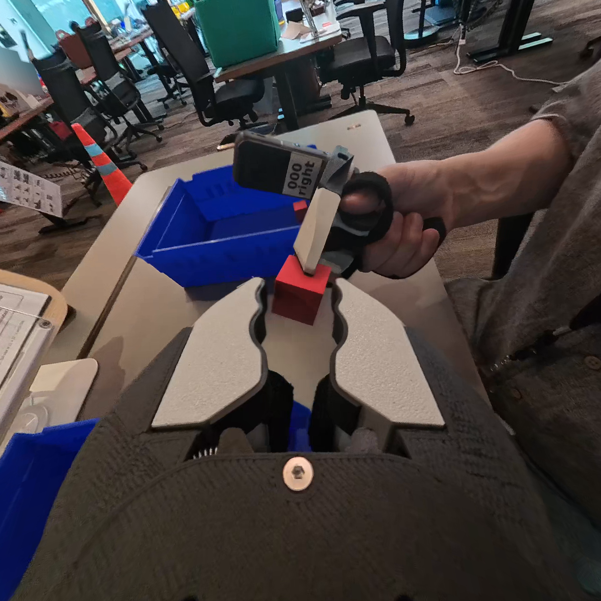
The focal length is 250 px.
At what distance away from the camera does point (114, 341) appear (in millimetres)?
437

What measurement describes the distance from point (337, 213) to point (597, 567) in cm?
48.5

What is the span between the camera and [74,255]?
2.12m

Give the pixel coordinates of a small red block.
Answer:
(300, 208)

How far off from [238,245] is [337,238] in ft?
0.65

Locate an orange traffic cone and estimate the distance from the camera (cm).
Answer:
[104,166], 171.6 cm

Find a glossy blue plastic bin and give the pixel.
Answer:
(221, 234)

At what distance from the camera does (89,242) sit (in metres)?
2.18

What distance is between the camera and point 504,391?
283 mm

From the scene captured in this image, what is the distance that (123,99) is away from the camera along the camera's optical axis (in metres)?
2.87

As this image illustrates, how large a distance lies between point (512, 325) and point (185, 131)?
4.02 meters

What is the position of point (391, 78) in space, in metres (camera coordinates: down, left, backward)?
(-2.211, -0.902, -2.510)

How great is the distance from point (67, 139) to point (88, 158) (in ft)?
0.62

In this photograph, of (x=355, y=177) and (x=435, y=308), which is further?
(x=435, y=308)

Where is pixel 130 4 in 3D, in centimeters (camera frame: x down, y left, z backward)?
(-519.0, 298.6, -441.7)

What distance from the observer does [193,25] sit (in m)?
4.40

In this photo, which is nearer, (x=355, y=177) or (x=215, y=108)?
(x=355, y=177)

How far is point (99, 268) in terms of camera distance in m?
0.58

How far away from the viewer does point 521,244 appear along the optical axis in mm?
523

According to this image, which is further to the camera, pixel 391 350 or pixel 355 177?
pixel 355 177
